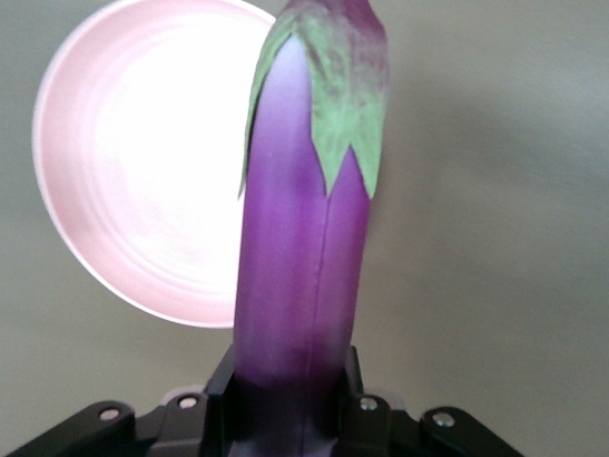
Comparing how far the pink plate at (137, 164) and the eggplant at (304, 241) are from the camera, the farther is the pink plate.
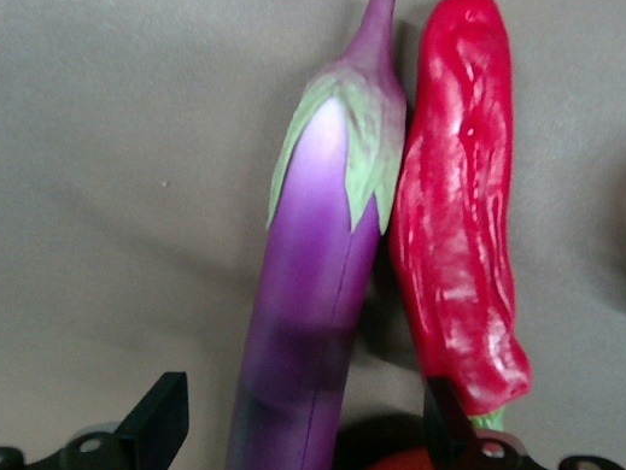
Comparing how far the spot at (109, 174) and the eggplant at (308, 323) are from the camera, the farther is the spot at (109, 174).
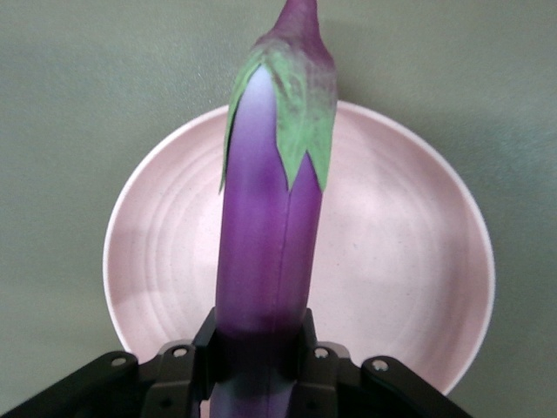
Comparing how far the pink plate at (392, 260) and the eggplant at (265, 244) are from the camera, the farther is the pink plate.
